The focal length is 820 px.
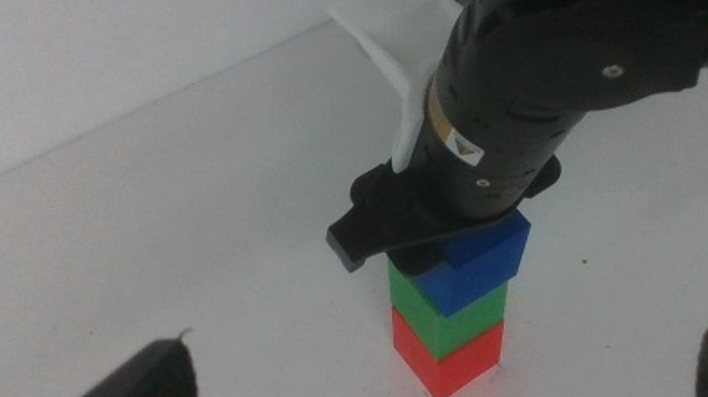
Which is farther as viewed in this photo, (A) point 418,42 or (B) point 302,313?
(B) point 302,313

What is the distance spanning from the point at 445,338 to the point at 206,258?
22.2 cm

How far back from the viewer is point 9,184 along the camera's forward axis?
67.2cm

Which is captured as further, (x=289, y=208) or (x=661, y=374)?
(x=289, y=208)

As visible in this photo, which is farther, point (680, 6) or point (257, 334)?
point (257, 334)

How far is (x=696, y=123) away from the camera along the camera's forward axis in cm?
65.1

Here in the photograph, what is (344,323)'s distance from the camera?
1.858 ft

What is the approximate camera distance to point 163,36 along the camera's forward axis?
696 mm

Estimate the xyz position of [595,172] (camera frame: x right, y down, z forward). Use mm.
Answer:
(189, -20, 628)

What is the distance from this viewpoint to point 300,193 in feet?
2.12

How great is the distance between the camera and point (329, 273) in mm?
595

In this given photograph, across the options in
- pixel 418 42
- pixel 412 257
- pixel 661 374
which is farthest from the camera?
pixel 661 374

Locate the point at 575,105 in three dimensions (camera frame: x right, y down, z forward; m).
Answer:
(0.067, -0.028, 0.245)

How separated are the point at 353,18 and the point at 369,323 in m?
0.27

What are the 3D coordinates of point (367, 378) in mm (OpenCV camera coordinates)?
(9, 117, 537)

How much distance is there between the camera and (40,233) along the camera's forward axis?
25.18 inches

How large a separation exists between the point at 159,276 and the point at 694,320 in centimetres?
37.6

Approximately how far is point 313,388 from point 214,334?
8.3 centimetres

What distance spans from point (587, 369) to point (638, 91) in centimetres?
33.3

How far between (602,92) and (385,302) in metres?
0.36

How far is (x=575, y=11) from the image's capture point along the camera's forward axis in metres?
0.21

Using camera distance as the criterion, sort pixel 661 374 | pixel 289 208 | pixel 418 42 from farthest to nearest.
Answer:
pixel 289 208
pixel 661 374
pixel 418 42

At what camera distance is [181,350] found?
0.12 metres
